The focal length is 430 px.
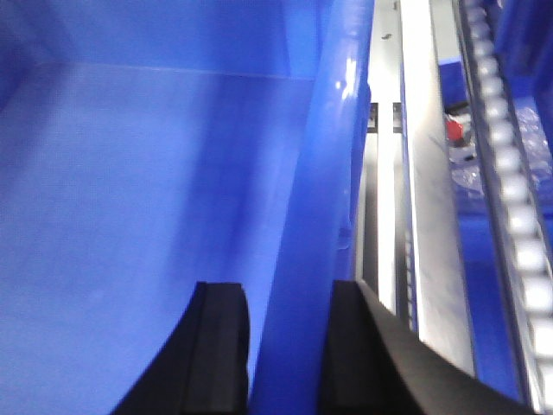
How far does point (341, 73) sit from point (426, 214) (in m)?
0.229

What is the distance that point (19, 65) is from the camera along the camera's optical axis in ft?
1.212

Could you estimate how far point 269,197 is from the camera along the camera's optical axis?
0.309 meters

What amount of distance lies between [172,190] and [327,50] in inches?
7.21

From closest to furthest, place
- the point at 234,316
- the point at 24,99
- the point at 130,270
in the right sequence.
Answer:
the point at 234,316 < the point at 130,270 < the point at 24,99

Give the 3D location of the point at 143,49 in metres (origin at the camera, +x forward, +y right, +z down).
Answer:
(0.360, -0.111, -0.120)

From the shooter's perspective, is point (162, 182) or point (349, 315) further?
point (162, 182)

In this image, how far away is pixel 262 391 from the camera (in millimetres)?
91

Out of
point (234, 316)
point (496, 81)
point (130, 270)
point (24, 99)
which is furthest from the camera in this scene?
point (496, 81)

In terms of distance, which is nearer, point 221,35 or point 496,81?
point 221,35

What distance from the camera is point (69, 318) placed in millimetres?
271

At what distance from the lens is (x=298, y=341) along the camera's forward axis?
9.4cm

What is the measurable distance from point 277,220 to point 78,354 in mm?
153

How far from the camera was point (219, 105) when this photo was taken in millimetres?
344

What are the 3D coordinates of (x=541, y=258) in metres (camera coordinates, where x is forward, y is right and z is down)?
(0.354, 0.221, 0.055)

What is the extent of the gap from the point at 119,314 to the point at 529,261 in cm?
32.3

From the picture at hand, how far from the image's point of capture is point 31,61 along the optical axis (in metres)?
0.384

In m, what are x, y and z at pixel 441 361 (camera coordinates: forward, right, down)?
(0.076, 0.030, 0.030)

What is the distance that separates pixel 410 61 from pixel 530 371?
12.19 inches

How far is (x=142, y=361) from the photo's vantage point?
25.7cm

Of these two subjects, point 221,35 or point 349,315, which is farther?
point 221,35

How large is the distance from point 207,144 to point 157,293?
0.387 feet

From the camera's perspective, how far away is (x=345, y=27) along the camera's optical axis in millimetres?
178
